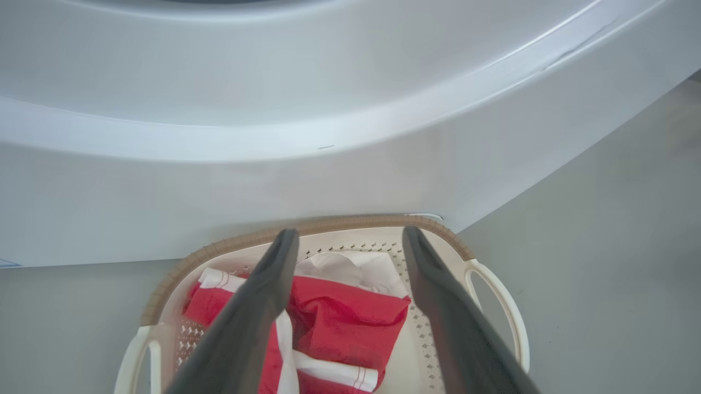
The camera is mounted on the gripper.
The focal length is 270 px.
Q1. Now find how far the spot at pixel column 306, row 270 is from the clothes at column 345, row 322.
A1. 7.1 cm

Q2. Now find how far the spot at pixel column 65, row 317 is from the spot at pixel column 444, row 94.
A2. 46.4 cm

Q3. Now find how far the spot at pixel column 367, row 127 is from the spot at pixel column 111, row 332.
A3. 38.1 cm

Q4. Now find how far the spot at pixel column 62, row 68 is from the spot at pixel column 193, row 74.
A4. 5.9 cm

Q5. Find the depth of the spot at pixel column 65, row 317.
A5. 29.8 cm

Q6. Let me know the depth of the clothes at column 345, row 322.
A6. 27.0 cm

